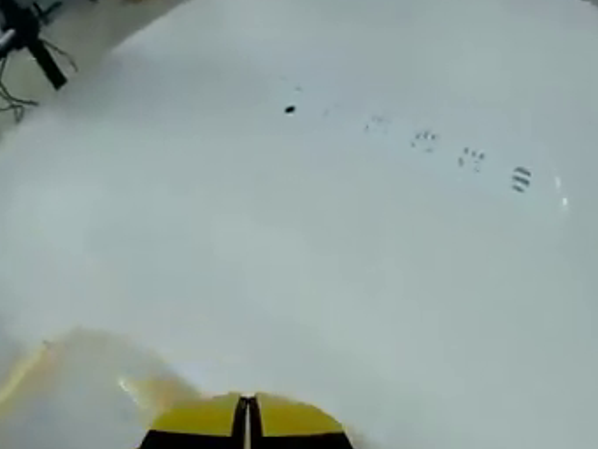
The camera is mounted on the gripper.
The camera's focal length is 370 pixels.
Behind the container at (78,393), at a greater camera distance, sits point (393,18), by 23.9cm.
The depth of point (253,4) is 57.0cm.
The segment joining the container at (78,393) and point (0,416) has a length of 8.6cm.
